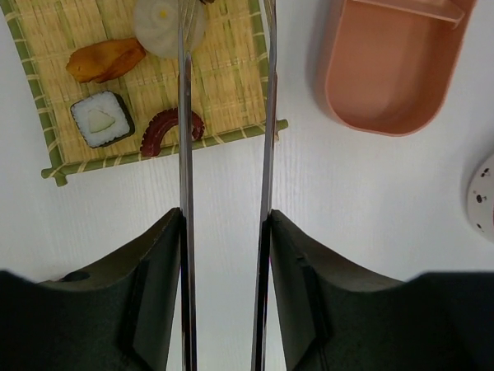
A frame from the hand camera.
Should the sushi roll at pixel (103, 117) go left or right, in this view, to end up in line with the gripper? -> Right.
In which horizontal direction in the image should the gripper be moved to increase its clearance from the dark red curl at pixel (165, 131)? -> Right.
